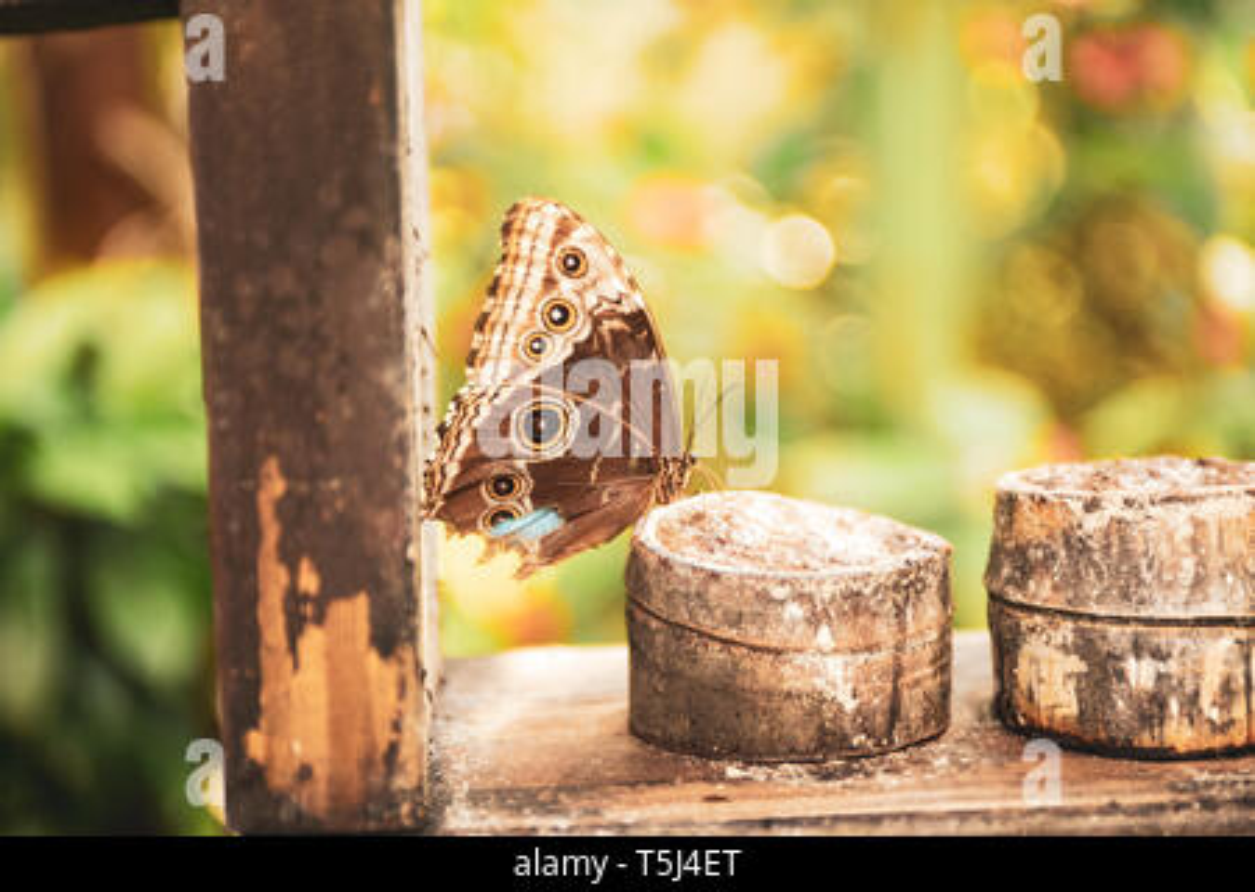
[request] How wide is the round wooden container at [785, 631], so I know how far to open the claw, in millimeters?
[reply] I'd say 69 mm.
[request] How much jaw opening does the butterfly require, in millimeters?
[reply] About 51 mm.
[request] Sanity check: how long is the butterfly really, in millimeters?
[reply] Best guess, 82 mm.
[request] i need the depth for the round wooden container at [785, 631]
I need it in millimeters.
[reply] Roughly 384 mm from the viewpoint.
